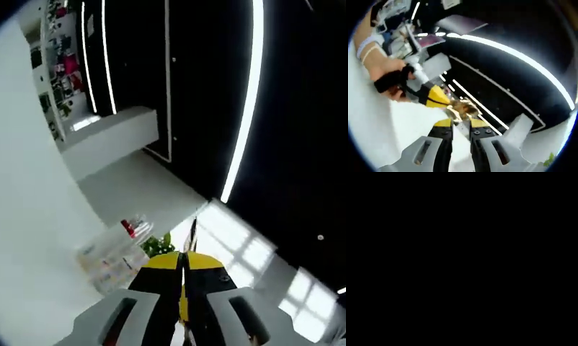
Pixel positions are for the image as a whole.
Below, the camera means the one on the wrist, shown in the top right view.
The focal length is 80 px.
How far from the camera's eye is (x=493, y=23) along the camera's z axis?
142.0cm

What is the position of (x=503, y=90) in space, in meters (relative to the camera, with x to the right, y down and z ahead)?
(1.516, 0.186, 2.516)

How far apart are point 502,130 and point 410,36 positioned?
19.335 ft

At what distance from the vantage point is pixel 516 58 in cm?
161.2

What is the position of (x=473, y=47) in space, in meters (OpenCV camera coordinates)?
(0.458, -1.549, 2.752)

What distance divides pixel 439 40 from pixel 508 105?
335.0 cm

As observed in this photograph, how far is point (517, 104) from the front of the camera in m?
2.300

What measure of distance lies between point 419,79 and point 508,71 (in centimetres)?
253.5

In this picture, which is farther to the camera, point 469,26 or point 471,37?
point 471,37

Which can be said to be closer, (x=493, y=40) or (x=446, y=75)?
(x=493, y=40)

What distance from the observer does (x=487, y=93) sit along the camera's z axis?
3683 mm

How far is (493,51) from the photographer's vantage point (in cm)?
213.2

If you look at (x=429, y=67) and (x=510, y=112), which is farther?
(x=429, y=67)

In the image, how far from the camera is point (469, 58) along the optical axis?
338.0cm

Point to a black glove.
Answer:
[391,81]

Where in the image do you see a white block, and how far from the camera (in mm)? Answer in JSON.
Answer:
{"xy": [519, 130], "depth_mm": 1717}

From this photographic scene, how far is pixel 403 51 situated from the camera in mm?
1162

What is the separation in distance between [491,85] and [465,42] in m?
2.175

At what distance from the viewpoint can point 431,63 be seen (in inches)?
169.70
